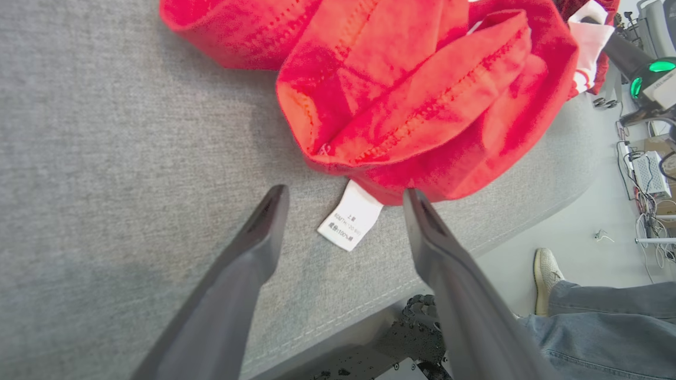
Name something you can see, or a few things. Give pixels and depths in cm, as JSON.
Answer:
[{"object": "care label", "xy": [350, 217], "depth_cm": 15.3}]

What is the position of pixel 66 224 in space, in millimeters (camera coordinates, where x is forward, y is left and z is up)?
(87, 85, -11)

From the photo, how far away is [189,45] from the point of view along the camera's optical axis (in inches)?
4.33

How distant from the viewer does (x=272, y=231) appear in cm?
8.6

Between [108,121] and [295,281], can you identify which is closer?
[108,121]

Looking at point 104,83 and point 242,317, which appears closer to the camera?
point 242,317

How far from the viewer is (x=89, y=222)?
0.090 metres

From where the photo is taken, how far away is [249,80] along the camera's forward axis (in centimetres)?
12.3

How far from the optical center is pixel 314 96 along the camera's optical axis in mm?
109

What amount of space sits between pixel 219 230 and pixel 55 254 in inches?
1.97

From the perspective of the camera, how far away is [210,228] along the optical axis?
0.112m

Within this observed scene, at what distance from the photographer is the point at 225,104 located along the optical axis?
117 millimetres

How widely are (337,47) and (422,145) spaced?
0.153 feet

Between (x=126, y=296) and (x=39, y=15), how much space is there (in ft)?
0.317

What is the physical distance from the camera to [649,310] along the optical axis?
0.555 meters

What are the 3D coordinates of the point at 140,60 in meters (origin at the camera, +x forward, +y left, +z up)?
(0.100, 0.071, 0.047)
